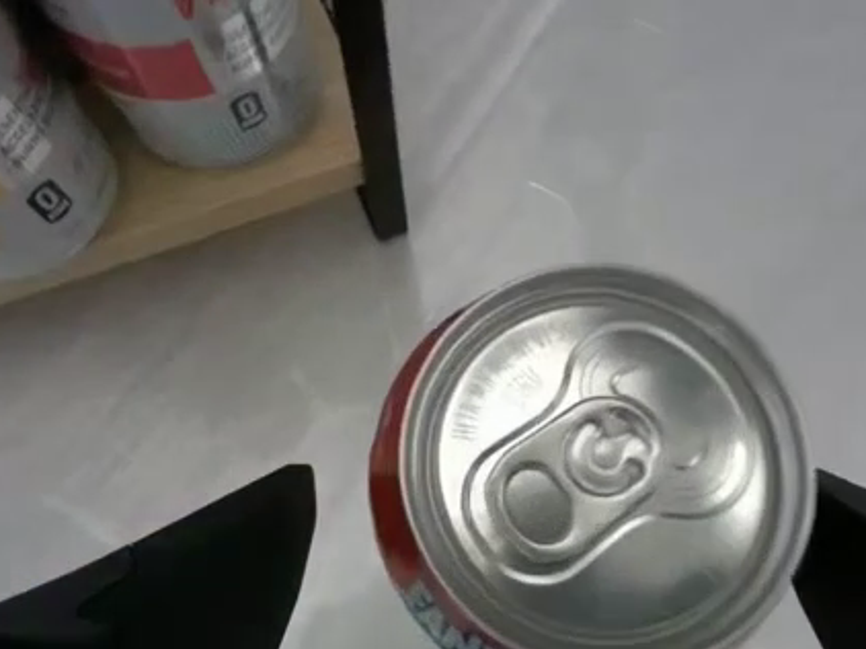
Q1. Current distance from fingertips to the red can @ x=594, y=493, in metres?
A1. 0.030 m.

